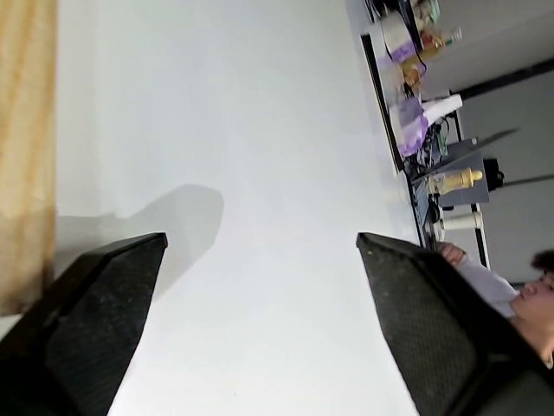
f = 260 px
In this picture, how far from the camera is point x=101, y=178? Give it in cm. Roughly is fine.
It's about 10 cm away.

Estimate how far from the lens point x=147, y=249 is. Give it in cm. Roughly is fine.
Looks like 9 cm.

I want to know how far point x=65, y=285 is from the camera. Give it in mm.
Roughly 60 mm from the viewpoint.

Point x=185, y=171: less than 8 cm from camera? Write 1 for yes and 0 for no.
0

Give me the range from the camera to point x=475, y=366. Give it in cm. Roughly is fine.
Its depth is about 5 cm.

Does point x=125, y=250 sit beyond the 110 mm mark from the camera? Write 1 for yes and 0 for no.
0

